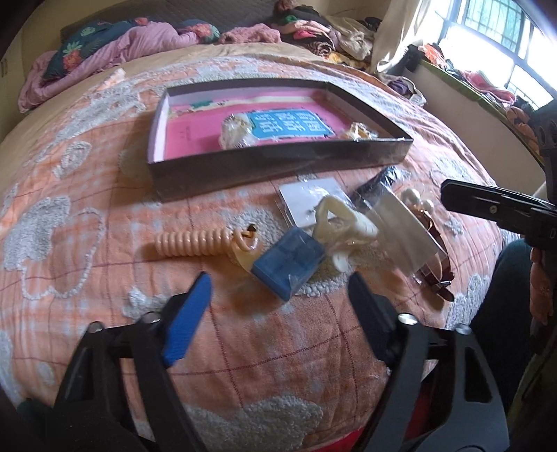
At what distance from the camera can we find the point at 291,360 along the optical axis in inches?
4.41

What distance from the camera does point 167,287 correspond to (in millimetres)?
126

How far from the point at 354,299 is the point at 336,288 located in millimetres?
48

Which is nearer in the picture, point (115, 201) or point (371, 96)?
point (115, 201)

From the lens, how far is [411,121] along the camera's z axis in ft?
1.308

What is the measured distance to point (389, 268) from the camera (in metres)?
0.161

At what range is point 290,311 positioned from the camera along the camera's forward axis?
132 mm

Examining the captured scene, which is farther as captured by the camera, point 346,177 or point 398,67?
point 398,67

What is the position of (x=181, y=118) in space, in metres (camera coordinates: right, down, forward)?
(-0.136, -0.146, 0.256)

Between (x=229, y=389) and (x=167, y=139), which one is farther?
(x=167, y=139)

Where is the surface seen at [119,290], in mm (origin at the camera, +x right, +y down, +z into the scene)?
(-112, 49, 115)

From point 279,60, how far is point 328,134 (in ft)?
1.826

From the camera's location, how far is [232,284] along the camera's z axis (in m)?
0.138

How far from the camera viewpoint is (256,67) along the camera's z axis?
1.686 ft

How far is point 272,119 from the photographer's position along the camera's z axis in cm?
26.6

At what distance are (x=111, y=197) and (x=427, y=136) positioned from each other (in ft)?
1.801

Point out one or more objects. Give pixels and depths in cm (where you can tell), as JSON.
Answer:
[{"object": "shallow dark box", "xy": [279, 163], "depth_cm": 18.3}, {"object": "coiled peach band", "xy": [191, 243]}, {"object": "blue case", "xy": [289, 263], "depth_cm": 13.0}]

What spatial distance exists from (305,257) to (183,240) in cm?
8.3
